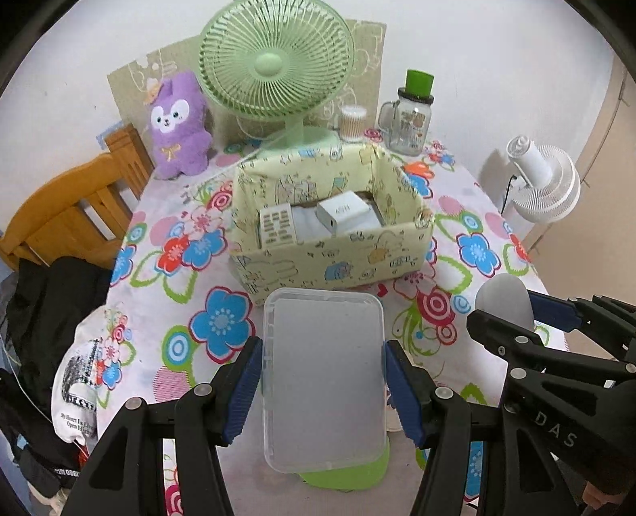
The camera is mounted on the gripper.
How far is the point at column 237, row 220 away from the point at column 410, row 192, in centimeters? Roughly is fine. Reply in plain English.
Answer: The distance separating the point at column 237, row 220 and the point at column 410, row 192 is roughly 19 cm.
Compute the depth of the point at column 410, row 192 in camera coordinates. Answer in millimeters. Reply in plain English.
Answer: The estimated depth of the point at column 410, row 192 from the camera is 255 mm.
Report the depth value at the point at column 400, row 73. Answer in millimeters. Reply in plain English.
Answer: Relative to the camera, the point at column 400, row 73 sits at a depth of 435 mm.
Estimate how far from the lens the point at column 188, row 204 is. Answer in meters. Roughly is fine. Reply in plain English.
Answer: From where the picture was taken, the point at column 188, row 204 is about 0.39 m away.
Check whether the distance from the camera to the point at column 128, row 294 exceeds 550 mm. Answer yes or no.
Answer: No
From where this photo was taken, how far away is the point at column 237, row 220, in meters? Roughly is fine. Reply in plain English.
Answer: The point at column 237, row 220 has a depth from the camera of 0.23 m.
